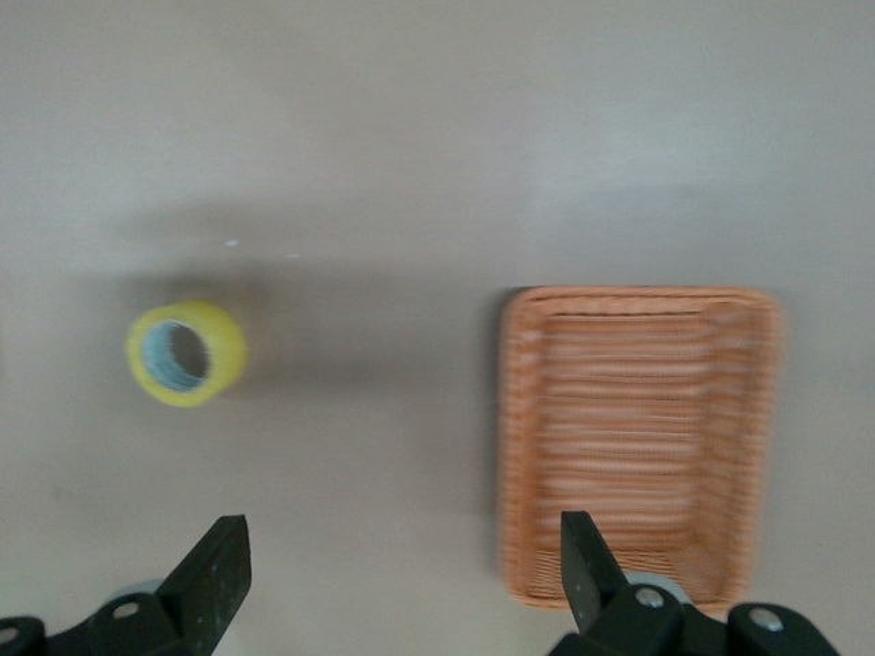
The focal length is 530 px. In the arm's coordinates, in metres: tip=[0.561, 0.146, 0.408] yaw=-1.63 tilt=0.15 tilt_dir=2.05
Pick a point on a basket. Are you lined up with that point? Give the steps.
Basket: pixel (636, 388)
Going straight down, the gripper lands at: (475, 313)
Error right in the image: about 0.169 m
Error up in the image: about -0.079 m
Image right, in the arm's axes = (cos(yaw), sin(yaw)) = (cos(-1.63), sin(-1.63)) = (-0.059, -0.998)
Image up, in the arm's axes = (-sin(yaw), cos(yaw)) = (0.998, -0.059)
Move = error right * image right + error up * image up = 0.169 * (-0.059, -0.998) + (-0.079) * (0.998, -0.059) = (-0.089, -0.164) m
New position = tip + move = (0.561, 0.146) + (-0.089, -0.164) = (0.472, -0.018) m
Distance to move = sqrt((-0.089)^2 + (-0.164)^2) = 0.187 m
Lined up (within 0.02 m)? 0.187 >= 0.02, so no
